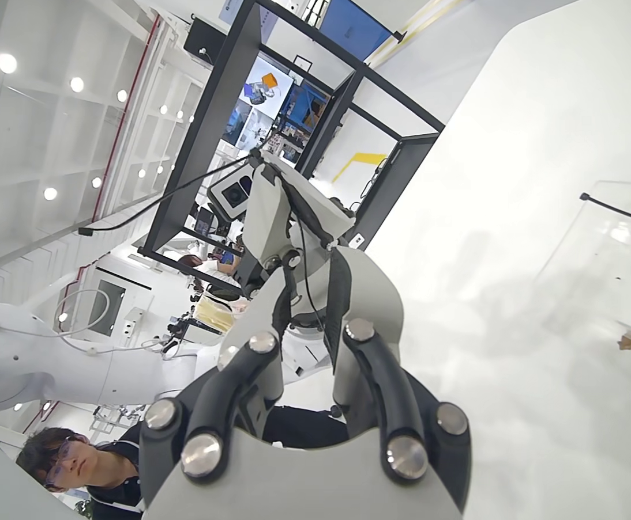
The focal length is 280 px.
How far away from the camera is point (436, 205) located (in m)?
0.422

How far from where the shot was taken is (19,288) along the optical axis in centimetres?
284.9

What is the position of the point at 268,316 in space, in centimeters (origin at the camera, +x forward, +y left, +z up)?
(9.5, 1.7, -2.0)

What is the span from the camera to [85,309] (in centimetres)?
415.6

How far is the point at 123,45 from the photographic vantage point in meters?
3.280

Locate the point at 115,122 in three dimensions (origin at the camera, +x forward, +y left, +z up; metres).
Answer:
(3.800, 2.924, 1.981)

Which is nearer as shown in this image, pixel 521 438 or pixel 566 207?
pixel 521 438

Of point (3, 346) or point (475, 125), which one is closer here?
point (3, 346)

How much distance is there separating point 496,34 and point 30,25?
12.437 feet

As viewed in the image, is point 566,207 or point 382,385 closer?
point 382,385

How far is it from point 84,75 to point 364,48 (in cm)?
342.9

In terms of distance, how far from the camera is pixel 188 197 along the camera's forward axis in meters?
0.958

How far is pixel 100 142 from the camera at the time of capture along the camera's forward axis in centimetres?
368.0

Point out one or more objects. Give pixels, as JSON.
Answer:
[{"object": "small brown scrap", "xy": [627, 341]}]

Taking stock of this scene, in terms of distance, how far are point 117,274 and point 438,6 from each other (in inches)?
214.82

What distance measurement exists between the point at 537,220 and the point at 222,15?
4.077 metres

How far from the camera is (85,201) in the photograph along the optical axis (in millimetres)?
3902

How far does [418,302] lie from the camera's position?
14.61 inches
